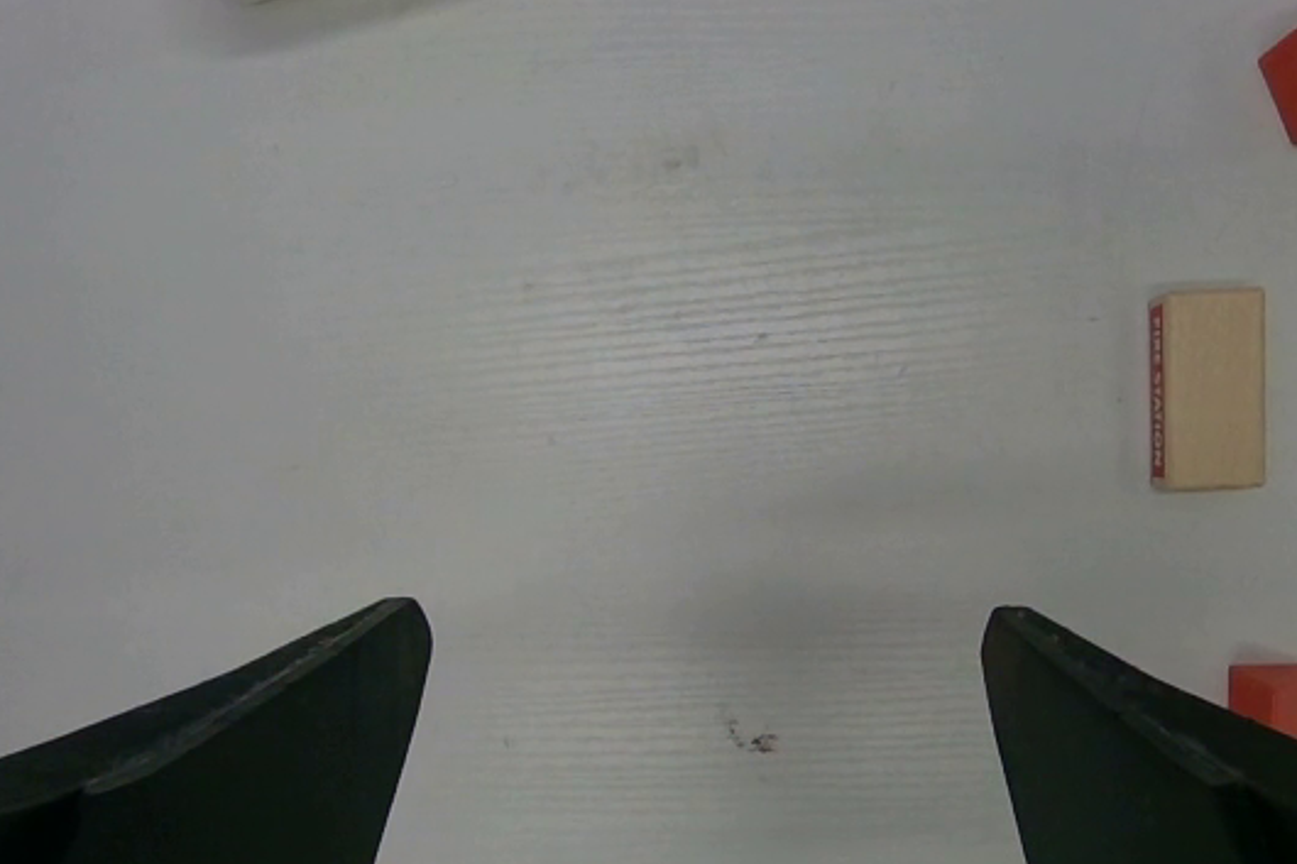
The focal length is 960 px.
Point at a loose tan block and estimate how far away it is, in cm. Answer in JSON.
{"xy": [1210, 387], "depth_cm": 28.3}
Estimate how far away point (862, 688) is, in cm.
31.0
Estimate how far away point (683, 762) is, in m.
0.32
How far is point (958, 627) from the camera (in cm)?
30.6
